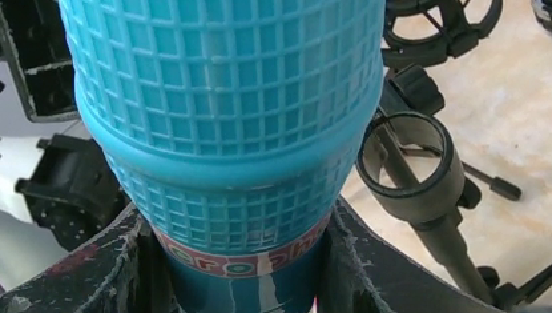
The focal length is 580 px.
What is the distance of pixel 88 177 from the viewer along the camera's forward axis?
19.63 inches

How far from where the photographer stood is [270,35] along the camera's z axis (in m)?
0.066

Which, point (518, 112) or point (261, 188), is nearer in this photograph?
point (261, 188)

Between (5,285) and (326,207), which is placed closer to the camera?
(326,207)

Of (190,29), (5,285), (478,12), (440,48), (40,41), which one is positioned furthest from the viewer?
(5,285)

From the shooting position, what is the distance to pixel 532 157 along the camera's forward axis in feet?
1.454

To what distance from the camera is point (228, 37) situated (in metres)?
0.066

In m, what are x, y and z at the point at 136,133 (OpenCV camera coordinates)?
(-0.019, -0.003, 0.077)

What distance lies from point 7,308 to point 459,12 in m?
0.309

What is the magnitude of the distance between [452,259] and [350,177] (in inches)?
8.78

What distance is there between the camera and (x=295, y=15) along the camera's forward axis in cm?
6.6

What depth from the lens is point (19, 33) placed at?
0.240 metres

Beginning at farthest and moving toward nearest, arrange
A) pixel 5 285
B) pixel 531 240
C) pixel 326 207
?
pixel 5 285 → pixel 531 240 → pixel 326 207

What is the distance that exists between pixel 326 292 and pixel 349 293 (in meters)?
0.025

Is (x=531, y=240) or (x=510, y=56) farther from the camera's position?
(x=510, y=56)

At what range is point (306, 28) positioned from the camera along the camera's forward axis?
0.221 feet

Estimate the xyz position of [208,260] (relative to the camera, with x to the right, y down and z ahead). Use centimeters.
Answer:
(-1.2, 1.8, 10.0)

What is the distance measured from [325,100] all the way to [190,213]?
2.8cm

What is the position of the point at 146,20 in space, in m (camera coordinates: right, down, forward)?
(-0.015, -0.016, 0.065)

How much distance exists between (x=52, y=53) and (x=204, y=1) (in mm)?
209

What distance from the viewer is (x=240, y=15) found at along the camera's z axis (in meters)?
0.064

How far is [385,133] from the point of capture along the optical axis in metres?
0.179
